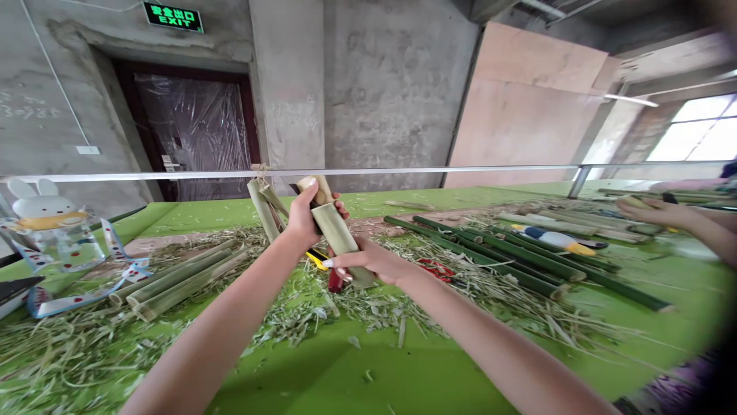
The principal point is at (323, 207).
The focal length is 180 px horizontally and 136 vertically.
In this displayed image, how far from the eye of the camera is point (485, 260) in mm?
422

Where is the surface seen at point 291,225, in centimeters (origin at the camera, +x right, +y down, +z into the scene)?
(-4.4, 3.3, 25.1)

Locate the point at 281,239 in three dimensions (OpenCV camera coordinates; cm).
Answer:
(-5.7, 5.8, 24.4)

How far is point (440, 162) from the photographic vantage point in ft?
9.396

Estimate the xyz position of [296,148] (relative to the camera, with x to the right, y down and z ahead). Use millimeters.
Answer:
(-245, -668, 1595)

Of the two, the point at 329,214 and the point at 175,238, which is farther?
the point at 175,238

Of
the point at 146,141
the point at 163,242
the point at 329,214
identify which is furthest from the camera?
the point at 146,141

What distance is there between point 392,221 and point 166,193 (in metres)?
2.356

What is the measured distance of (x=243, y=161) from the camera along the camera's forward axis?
6.341ft

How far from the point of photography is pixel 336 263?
0.782 ft

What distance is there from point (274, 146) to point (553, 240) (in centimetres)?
175.1

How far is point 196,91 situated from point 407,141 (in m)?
2.459

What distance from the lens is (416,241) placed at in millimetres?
568

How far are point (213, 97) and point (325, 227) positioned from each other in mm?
2123

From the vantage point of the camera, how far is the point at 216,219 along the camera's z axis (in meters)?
0.799

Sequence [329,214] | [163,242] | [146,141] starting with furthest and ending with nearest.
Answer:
[146,141], [163,242], [329,214]

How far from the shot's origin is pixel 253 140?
6.166ft

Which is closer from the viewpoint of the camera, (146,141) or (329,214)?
(329,214)

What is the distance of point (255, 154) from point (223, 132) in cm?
37.4

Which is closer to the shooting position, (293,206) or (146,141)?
(293,206)

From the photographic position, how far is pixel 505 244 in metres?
0.504

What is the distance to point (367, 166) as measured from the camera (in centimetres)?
247.3

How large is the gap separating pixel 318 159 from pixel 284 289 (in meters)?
1.593
